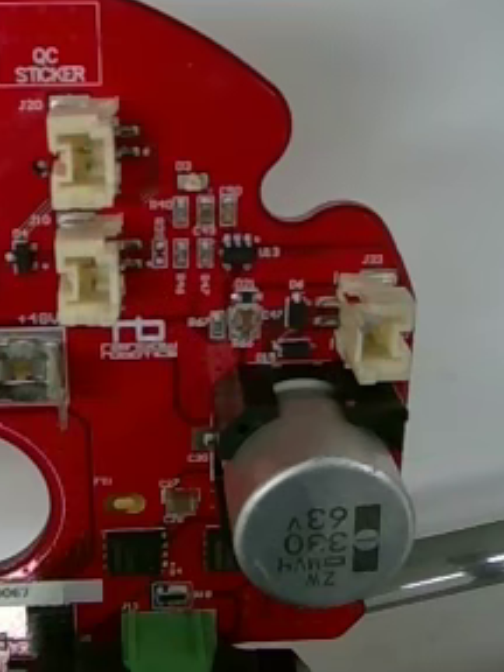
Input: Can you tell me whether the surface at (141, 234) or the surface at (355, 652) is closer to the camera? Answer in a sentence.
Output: The surface at (141, 234) is the nearer one.
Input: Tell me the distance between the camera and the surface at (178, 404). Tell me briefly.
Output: Estimated at 10.2 centimeters.
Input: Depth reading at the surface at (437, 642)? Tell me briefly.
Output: About 16.2 centimeters.
